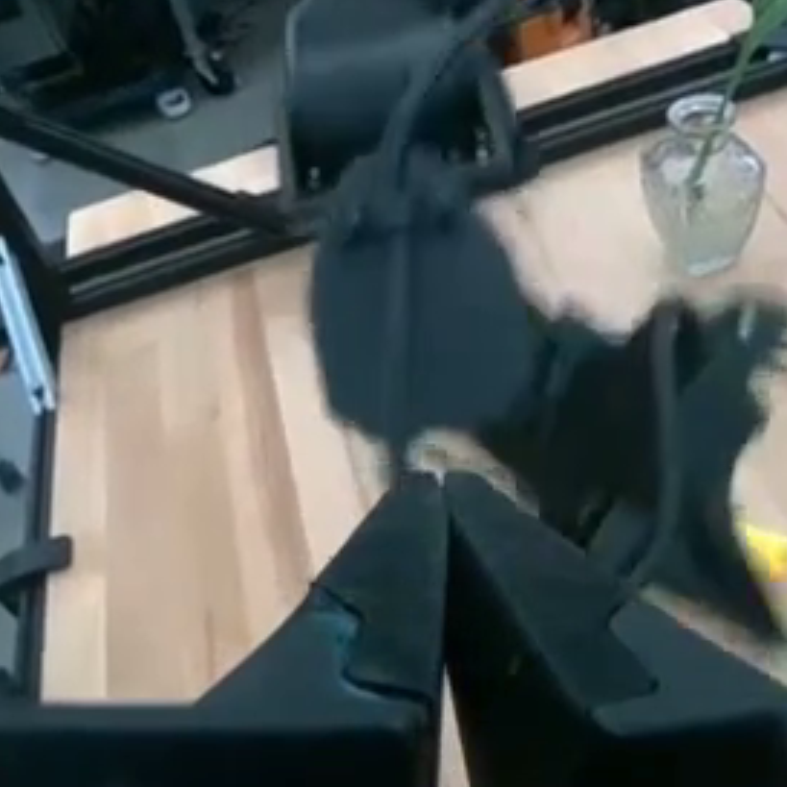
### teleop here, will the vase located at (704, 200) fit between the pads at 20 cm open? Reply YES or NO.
YES

